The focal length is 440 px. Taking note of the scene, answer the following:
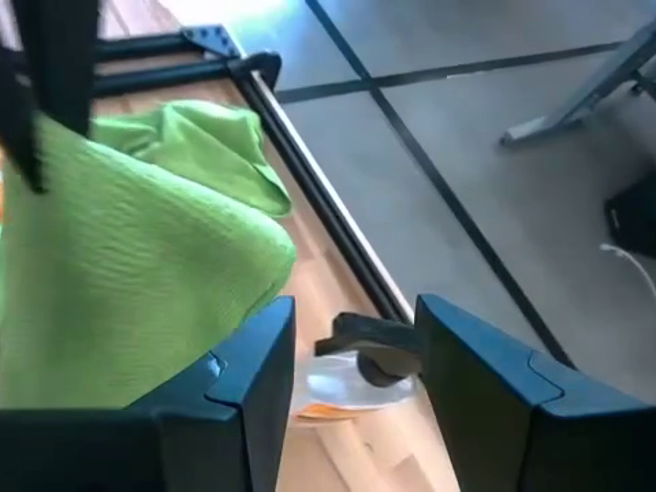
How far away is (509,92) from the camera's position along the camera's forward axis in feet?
7.953

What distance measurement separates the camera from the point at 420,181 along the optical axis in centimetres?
187.0

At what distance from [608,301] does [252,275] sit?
2.183 m

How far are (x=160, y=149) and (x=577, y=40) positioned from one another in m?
3.429

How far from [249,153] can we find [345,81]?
64.74 inches

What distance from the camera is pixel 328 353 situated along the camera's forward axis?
0.891 feet

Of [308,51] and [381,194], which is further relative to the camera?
[308,51]

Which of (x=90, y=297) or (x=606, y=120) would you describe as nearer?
(x=90, y=297)

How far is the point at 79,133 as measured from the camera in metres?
0.093

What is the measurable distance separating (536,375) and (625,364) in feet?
6.939

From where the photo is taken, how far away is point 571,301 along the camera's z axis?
6.041ft

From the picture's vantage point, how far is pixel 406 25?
95.39 inches

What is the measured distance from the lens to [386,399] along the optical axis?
1.041 ft

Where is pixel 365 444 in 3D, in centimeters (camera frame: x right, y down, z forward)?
(3.7, 19.3, 43.4)

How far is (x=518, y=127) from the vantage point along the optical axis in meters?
2.192

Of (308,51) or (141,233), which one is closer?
(141,233)

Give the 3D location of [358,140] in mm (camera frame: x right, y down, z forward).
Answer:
(128, -443, 1865)

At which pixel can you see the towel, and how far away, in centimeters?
(122, 258), 10.2 centimeters
